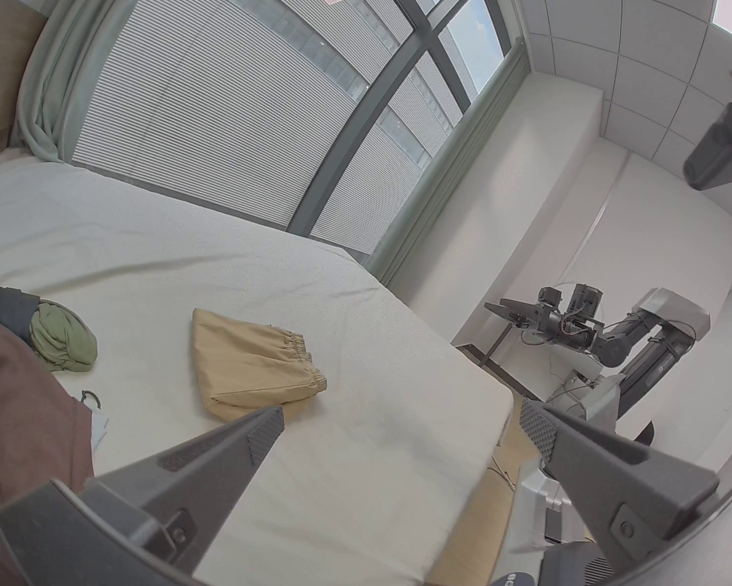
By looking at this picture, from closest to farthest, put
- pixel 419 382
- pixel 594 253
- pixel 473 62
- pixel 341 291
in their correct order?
pixel 419 382
pixel 341 291
pixel 473 62
pixel 594 253

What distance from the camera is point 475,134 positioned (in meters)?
1.844

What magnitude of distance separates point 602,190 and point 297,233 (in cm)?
300.1

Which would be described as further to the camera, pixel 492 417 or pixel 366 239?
pixel 366 239

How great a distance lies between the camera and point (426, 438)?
563mm

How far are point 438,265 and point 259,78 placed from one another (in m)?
1.920

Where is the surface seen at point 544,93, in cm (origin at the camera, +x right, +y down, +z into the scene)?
(166.2, -191.6, 164.4)

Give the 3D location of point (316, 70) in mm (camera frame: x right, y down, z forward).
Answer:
(-305, -1197, 1099)

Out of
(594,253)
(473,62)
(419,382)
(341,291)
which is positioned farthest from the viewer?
(594,253)

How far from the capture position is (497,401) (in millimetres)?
926

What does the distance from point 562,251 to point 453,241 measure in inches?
47.97

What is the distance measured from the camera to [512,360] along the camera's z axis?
2398mm

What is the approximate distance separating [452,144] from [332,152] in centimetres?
100.3

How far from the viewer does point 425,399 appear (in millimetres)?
713

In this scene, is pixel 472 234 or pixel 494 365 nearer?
pixel 472 234

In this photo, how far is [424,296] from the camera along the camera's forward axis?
2.304 meters

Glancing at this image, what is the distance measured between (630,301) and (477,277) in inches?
66.63

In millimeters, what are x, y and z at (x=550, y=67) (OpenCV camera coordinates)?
(1721, -2182, 1511)

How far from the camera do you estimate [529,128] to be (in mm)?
1758

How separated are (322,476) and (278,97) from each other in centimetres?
154.0

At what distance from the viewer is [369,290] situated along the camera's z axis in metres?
1.369

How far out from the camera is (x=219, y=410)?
1.139ft
